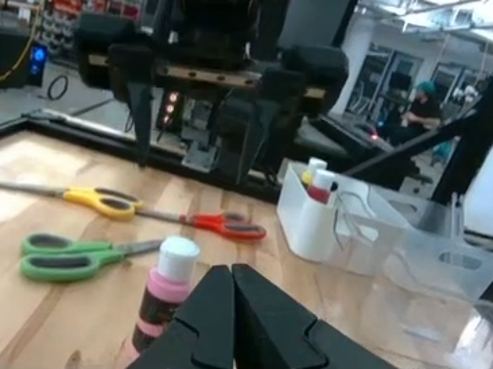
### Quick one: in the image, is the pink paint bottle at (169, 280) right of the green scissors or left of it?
Right

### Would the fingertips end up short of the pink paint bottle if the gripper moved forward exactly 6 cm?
Yes

